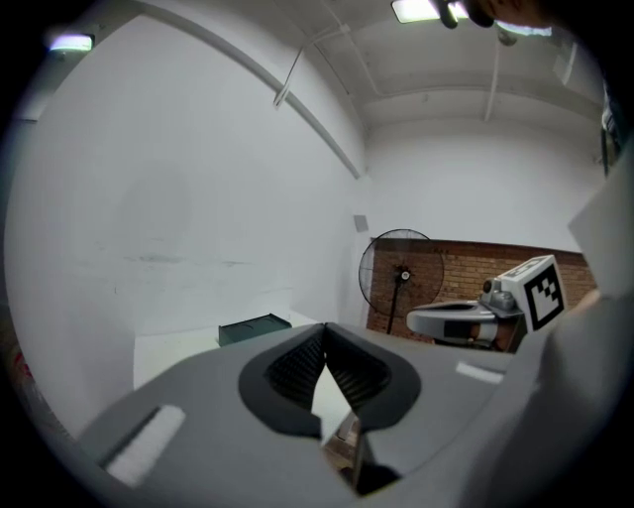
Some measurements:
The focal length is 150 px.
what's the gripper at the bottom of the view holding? nothing that i can see
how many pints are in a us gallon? 8 pints
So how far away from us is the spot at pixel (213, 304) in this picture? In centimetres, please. Roughly 53.8cm.
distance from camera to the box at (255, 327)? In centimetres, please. Roughly 50.4cm.
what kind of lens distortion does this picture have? fisheye, with dark rounded corners
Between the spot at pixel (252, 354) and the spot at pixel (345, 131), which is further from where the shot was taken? The spot at pixel (345, 131).
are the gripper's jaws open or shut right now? the gripper looks closed, with its tips meeting.
